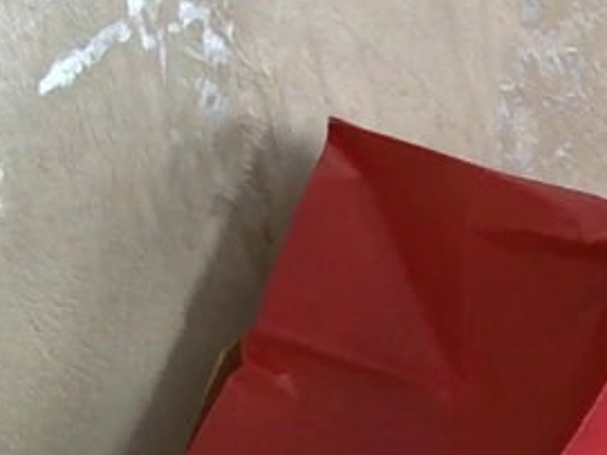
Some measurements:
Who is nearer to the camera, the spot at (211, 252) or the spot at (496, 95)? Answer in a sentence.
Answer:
When the spot at (211, 252) and the spot at (496, 95) are compared by distance to the camera, the closer is the spot at (211, 252).
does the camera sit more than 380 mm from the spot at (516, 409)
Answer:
No.
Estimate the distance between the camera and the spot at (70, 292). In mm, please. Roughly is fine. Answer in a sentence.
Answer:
The camera is separated from the spot at (70, 292) by 181 mm.
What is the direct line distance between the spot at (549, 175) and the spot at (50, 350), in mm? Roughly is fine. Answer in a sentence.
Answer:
The spot at (50, 350) lies at a distance from the spot at (549, 175) of about 134 mm.
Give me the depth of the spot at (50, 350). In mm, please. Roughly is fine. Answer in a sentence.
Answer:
The spot at (50, 350) is at a depth of 180 mm.
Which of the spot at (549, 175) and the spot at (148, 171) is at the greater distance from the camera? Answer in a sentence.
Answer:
Seen from the camera, of the spot at (549, 175) and the spot at (148, 171) the further one is the spot at (549, 175).
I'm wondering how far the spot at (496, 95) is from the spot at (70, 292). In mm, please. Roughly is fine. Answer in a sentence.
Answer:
Measured in 3D, the distance from the spot at (70, 292) to the spot at (496, 95) is 110 mm.
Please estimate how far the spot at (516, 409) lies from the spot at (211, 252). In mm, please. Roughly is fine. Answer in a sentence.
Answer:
The spot at (516, 409) and the spot at (211, 252) sit about 68 mm from each other.
